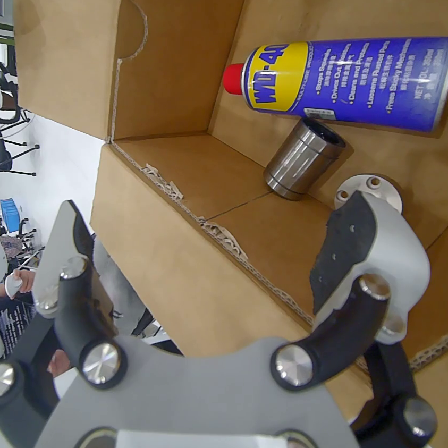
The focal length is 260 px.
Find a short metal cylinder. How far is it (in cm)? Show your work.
Pixel: (302, 160)
Opposite edges: (271, 189), (329, 128)
Size in pixels = √((329 - 271)² + (189 - 128)²) = 84 px
Physical size ≈ 8.4 cm
Depth = focal length × physical size / size in pixels = 260 × 8.4 / 84 = 26.0 cm
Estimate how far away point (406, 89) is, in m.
0.158
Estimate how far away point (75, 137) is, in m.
2.169
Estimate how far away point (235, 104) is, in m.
0.329
